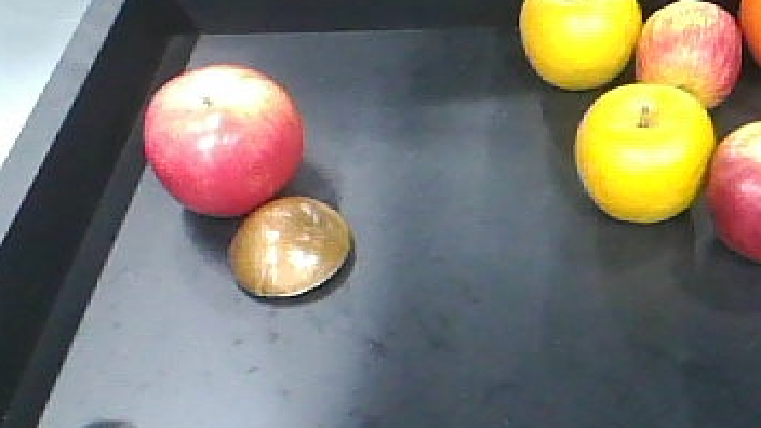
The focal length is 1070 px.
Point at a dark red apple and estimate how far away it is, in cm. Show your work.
Location: (221, 126)
Edges: (158, 177), (288, 96)
Size in pixels = √((288 − 158)² + (177 − 96)²) = 153 px
Real size ≈ 9.0 cm
Distance = focal length × real size ÷ size in pixels = 1070 × 9.0 ÷ 153 = 62.9 cm
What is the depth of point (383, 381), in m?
0.58
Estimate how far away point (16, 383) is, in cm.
59.1
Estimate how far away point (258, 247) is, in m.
0.62
